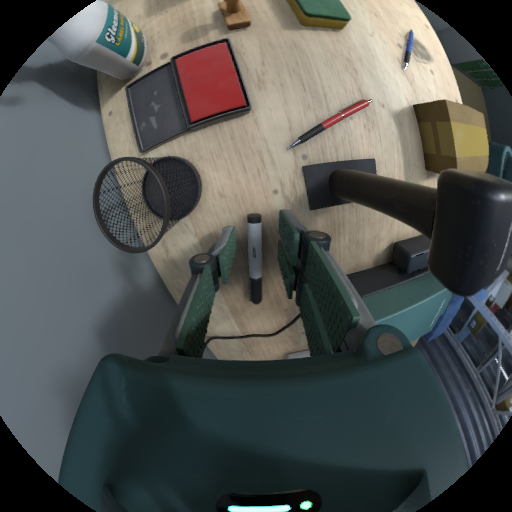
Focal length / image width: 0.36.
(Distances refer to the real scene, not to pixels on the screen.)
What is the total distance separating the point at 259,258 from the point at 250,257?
0.038ft

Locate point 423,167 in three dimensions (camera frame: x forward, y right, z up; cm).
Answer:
(17.3, 26.2, 13.9)

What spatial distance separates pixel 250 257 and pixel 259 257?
12 millimetres

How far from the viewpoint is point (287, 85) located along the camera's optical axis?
5.54 inches

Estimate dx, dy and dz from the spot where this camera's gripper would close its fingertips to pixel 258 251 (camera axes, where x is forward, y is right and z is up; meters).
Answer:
(0.051, 0.002, -0.004)

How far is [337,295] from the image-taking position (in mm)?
70

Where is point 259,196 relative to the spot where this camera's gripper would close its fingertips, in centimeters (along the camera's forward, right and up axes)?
(3.3, 0.3, 6.1)

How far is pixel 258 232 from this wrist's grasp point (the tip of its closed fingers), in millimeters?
43

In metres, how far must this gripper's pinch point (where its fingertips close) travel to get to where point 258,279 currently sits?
0.082

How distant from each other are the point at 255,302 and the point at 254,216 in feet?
0.425

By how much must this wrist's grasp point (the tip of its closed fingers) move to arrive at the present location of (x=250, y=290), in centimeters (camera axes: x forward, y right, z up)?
(8.5, -0.9, -6.0)

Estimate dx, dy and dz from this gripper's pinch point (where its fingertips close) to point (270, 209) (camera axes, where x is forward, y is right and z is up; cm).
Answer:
(4.1, 1.6, 4.7)

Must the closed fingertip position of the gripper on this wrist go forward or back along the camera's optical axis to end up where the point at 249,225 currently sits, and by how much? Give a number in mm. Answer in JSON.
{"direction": "forward", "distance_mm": 36}

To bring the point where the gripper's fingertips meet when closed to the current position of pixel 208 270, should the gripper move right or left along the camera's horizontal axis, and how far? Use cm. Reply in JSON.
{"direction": "left", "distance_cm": 3.2}

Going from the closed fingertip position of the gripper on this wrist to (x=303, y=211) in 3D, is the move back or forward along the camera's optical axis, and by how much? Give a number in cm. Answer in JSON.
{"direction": "forward", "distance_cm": 4.2}

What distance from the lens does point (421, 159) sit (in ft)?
0.551

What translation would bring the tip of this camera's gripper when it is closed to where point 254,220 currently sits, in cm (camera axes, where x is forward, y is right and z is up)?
(3.1, -0.3, 3.1)

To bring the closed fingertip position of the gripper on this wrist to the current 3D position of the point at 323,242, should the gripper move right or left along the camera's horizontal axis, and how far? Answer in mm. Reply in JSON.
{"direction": "right", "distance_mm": 42}

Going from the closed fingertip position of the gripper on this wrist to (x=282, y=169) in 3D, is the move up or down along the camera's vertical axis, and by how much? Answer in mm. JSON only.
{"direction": "up", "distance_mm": 91}

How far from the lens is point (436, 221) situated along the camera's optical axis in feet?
0.212
